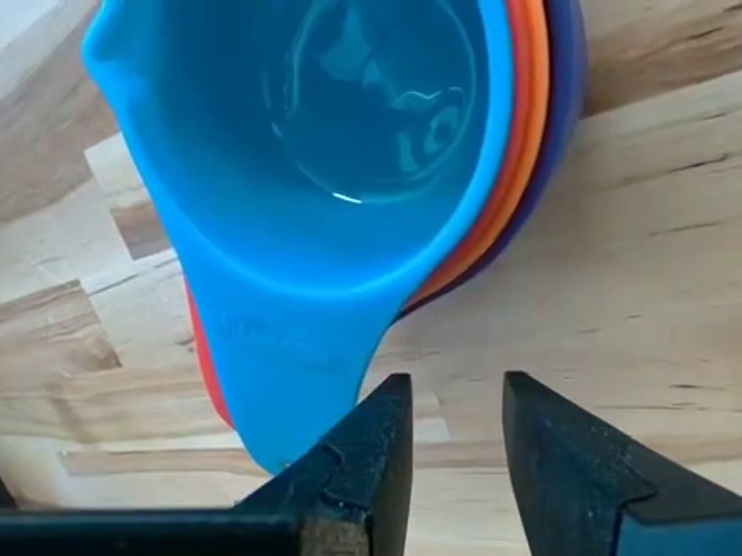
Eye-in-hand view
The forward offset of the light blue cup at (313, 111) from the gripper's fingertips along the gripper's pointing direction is 4 centimeters.
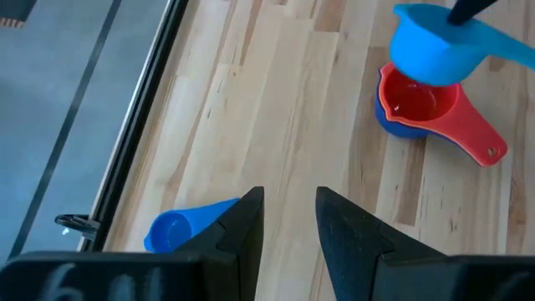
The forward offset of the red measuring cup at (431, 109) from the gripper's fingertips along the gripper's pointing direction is 21 centimeters.
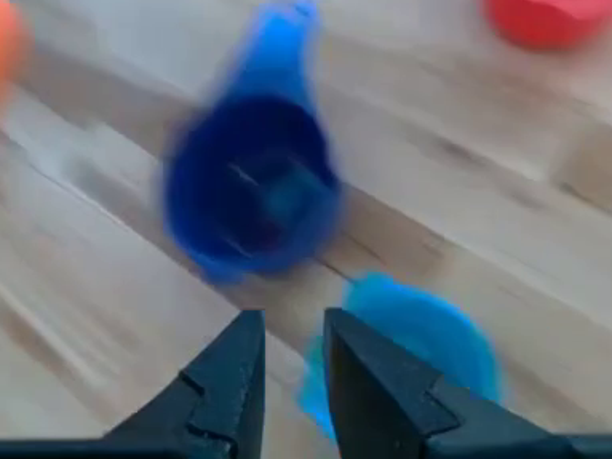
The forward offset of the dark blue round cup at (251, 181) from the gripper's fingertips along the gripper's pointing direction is 18 centimeters.
